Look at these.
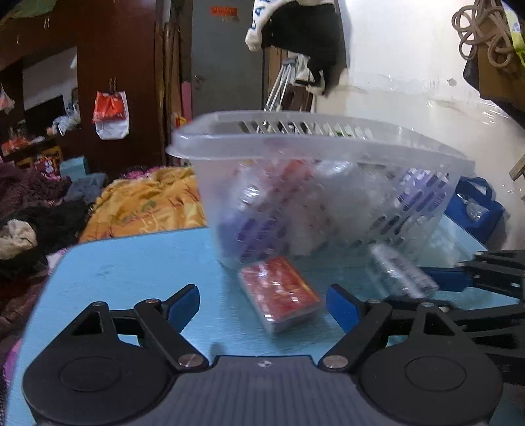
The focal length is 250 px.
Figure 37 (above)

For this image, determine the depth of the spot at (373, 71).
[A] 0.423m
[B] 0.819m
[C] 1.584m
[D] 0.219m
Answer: B
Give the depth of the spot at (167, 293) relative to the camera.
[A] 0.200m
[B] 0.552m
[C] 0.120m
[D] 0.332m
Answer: A
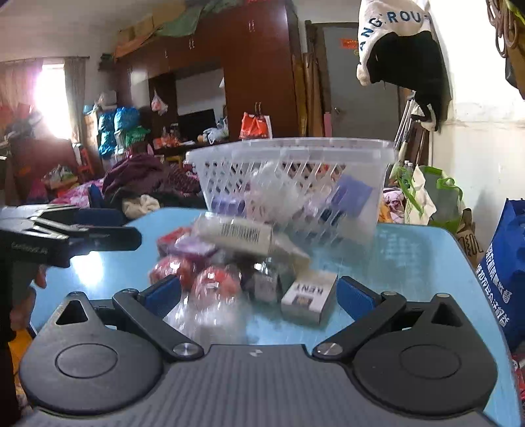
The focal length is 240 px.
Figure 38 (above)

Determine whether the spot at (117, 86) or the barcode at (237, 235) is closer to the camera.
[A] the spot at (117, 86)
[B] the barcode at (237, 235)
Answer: B
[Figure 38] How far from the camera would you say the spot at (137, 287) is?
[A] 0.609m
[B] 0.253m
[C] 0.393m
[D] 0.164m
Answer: B
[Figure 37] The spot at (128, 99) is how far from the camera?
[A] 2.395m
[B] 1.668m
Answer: B
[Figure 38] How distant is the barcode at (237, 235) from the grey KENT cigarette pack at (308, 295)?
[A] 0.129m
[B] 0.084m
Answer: B
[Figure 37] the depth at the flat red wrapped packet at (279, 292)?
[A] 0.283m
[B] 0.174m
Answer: B
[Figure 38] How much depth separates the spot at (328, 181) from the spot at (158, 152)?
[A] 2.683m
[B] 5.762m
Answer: A
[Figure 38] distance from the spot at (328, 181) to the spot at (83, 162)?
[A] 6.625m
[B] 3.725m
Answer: B
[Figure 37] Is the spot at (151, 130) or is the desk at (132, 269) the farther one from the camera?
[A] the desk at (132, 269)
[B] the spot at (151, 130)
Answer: B
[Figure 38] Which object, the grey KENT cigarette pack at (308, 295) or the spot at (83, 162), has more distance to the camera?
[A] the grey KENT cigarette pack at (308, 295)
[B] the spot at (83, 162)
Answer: B
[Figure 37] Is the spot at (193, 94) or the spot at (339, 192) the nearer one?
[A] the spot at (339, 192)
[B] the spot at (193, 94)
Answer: A
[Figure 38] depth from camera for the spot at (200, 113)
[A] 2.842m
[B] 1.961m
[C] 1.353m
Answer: A
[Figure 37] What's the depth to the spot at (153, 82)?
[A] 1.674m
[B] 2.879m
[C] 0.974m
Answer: A
